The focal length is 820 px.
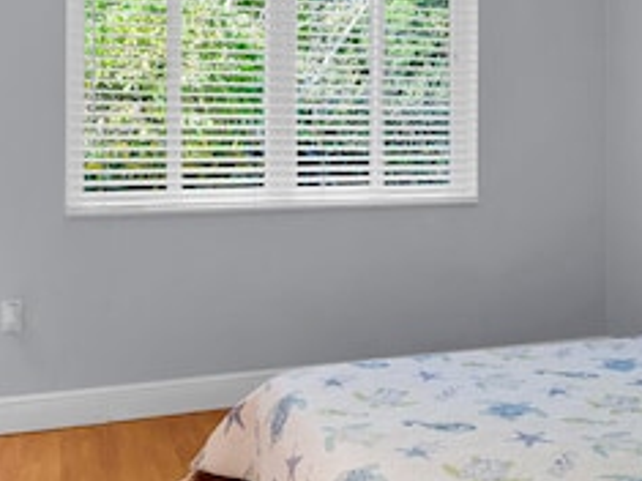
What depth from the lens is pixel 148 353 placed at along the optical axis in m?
3.69

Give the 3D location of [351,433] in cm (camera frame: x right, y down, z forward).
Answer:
(9, 51, 238)

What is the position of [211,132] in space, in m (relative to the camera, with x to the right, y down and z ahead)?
(-0.49, -0.50, 3.69)

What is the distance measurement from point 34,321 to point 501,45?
2510 millimetres

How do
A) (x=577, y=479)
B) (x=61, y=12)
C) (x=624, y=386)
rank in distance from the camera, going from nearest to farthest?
(x=577, y=479) → (x=624, y=386) → (x=61, y=12)

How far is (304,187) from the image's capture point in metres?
3.87

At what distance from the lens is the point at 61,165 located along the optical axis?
11.3ft

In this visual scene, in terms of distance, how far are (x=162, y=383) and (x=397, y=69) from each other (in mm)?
1795

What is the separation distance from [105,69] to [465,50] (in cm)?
176

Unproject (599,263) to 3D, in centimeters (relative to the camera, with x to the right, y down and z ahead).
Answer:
(147, 10, 436)

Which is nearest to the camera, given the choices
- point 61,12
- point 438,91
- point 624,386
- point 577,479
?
point 577,479

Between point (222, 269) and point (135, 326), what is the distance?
1.43 ft

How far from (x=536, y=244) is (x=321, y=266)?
1.16 meters

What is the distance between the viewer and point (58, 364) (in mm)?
3571

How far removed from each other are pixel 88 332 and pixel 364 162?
145 centimetres

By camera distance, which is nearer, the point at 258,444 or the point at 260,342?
the point at 258,444

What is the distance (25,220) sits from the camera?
3439 mm

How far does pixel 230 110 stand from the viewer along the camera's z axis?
369cm

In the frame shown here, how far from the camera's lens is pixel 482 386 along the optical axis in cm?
275

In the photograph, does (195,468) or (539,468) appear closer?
(539,468)

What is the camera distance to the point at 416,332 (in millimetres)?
4056

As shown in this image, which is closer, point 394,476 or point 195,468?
point 394,476

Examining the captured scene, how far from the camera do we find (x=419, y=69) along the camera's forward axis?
398cm
